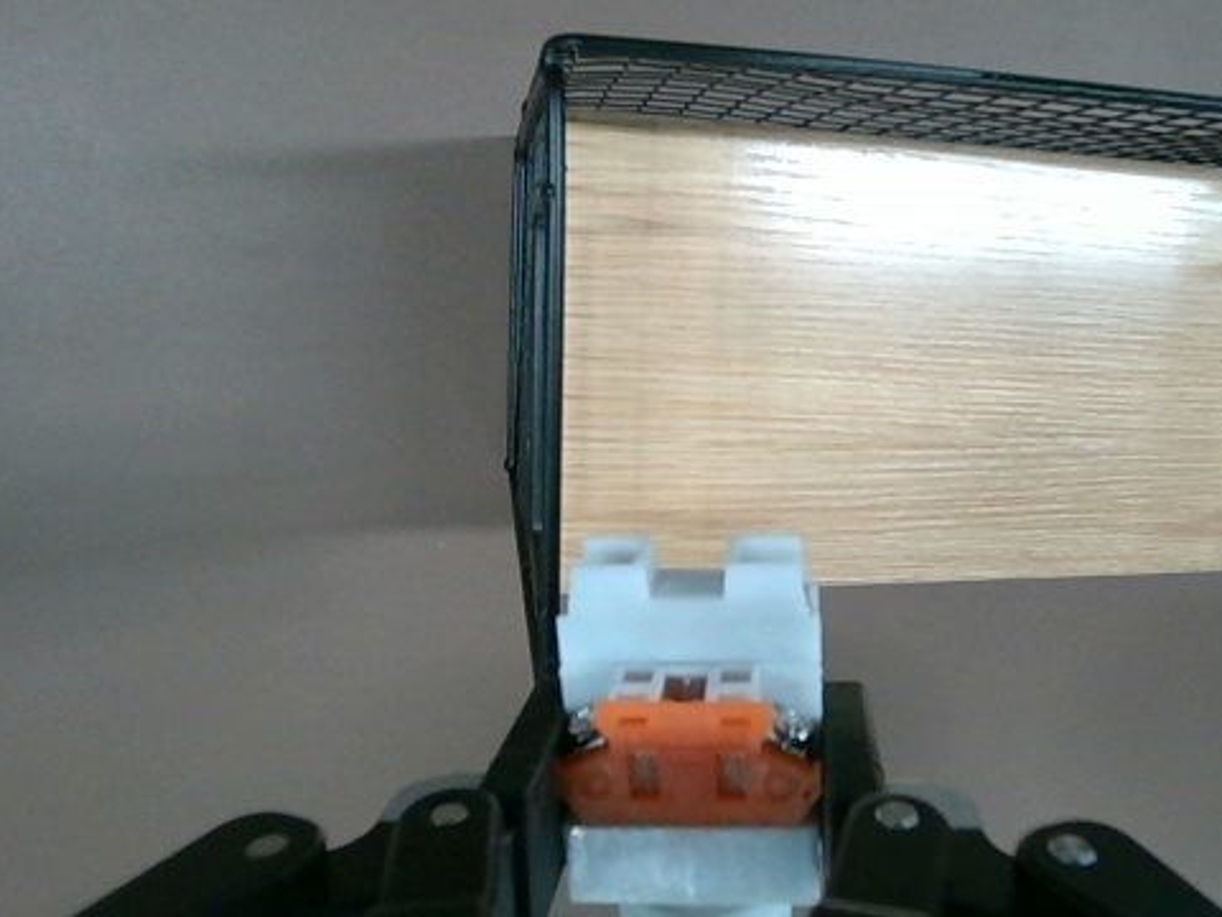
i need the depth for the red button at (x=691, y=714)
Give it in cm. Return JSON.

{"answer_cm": 13.5}

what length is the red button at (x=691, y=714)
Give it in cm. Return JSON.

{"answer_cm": 3.6}

